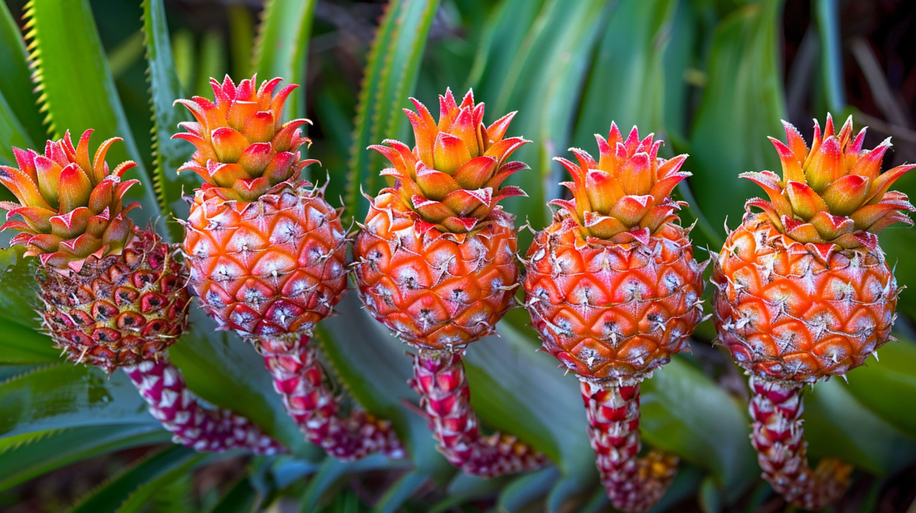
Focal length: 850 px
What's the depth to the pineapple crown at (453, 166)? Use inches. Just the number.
14.0
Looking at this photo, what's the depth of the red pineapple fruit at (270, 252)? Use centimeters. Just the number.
35.9
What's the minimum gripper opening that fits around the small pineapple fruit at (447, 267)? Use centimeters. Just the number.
6.8
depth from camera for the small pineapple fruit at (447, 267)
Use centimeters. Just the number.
35.5
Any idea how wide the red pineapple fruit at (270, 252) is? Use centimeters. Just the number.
6.9
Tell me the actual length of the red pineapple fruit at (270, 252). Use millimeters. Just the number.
172
